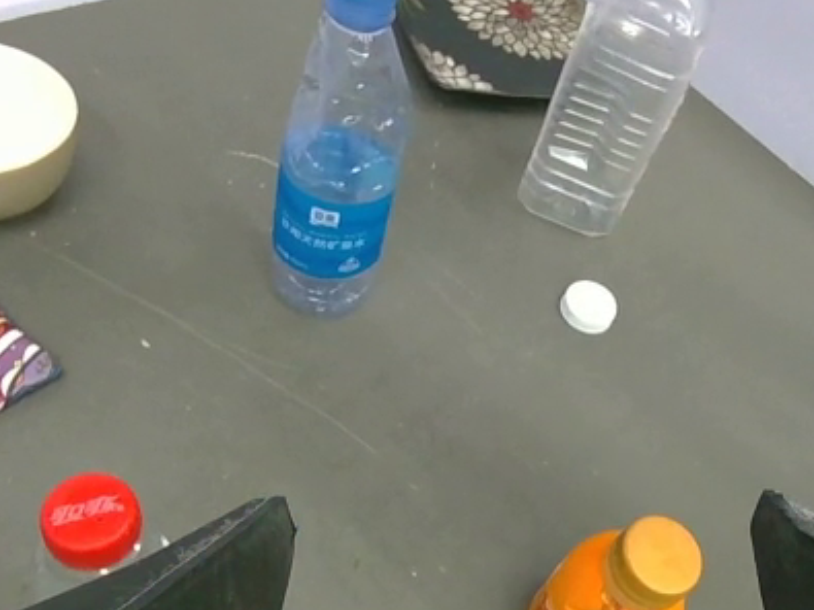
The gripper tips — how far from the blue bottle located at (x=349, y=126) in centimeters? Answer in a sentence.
The straight-line distance between the gripper tips and the blue bottle located at (x=349, y=126) is 31.1 centimetres.
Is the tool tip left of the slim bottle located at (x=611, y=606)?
Yes.
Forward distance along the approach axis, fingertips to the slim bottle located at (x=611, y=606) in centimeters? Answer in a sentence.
Projected onto the approach axis, the distance from the fingertips to the slim bottle located at (x=611, y=606) comes to 9.0 centimetres.
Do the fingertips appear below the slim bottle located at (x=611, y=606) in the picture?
No.
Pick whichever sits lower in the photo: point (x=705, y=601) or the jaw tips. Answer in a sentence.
Point (x=705, y=601) is lower in the photo.
